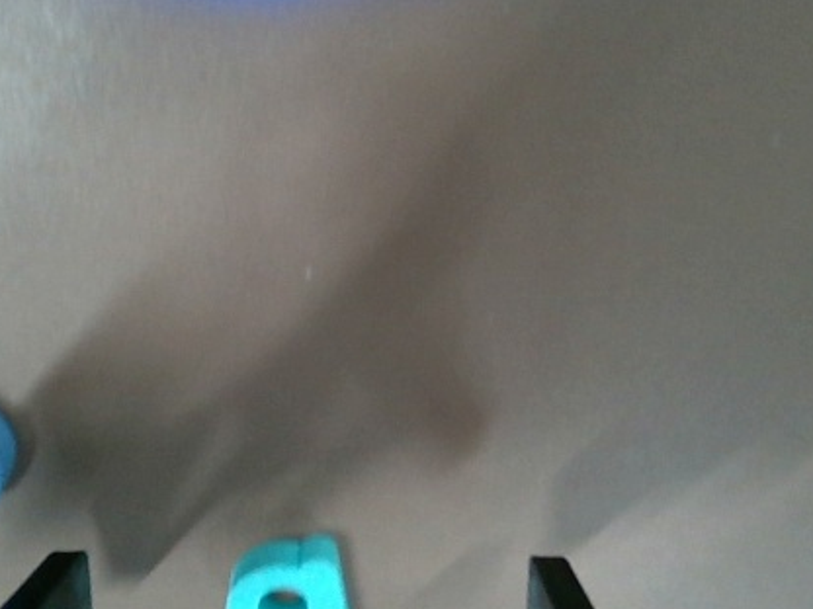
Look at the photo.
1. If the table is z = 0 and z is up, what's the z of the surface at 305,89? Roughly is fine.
About 0cm
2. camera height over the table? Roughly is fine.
About 13cm
